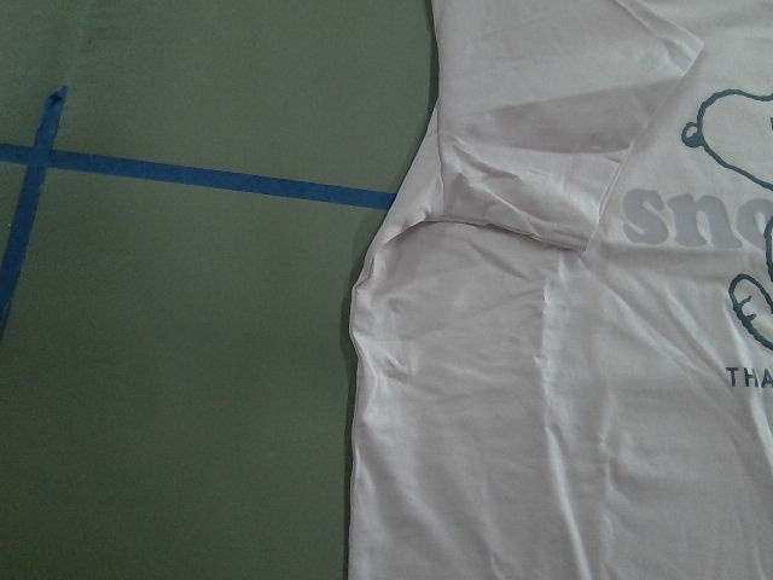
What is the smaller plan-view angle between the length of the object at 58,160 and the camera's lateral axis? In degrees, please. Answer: approximately 6 degrees
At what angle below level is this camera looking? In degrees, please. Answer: approximately 76 degrees
